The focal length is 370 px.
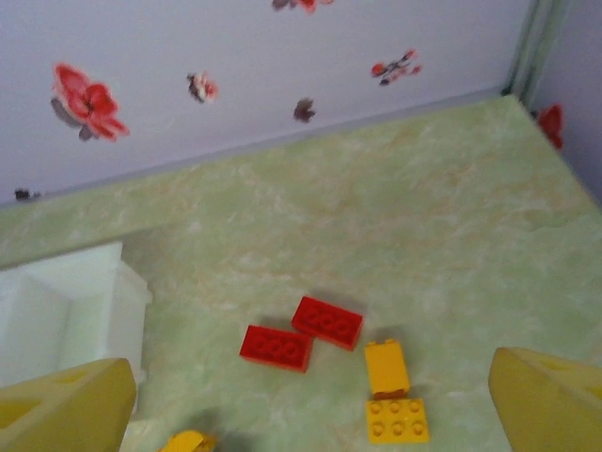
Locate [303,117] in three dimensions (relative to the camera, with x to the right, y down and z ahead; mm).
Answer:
(0, -164, 548)

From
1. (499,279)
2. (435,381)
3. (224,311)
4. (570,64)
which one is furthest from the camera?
(570,64)

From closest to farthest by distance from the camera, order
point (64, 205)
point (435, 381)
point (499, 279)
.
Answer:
1. point (435, 381)
2. point (499, 279)
3. point (64, 205)

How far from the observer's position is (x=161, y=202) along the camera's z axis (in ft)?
1.705

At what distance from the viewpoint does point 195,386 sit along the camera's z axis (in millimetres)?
366

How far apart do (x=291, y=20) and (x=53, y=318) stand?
443 mm

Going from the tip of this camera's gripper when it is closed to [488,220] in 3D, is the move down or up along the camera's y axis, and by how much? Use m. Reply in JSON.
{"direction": "up", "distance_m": 0.043}

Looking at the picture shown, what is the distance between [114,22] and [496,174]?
48.2 centimetres

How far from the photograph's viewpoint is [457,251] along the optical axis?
0.396m

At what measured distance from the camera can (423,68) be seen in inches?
19.89

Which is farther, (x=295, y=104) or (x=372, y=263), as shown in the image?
(x=295, y=104)

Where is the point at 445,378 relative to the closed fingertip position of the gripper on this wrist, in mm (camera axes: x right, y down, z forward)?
(127, 101, 236)

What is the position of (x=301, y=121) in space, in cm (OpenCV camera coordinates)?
(-0.3, -15.8, 55.4)

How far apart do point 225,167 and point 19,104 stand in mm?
276

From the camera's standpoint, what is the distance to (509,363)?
84mm

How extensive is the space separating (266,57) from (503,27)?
0.310 m

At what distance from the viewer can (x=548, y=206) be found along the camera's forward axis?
40.6 centimetres

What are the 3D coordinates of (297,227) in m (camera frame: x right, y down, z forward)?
(-0.007, 0.001, 0.453)

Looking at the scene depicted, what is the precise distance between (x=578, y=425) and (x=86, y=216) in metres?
0.598

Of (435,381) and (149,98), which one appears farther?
(149,98)

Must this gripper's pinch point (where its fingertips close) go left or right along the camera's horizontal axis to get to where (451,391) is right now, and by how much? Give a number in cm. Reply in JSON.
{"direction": "right", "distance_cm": 12.9}

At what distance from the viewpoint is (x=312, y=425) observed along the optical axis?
1.075 ft

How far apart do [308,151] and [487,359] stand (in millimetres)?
338

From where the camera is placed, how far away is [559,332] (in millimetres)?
333

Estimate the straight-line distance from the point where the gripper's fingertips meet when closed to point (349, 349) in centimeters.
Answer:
27.3

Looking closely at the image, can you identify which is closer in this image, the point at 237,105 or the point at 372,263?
the point at 372,263

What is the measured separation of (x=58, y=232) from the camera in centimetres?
52.4
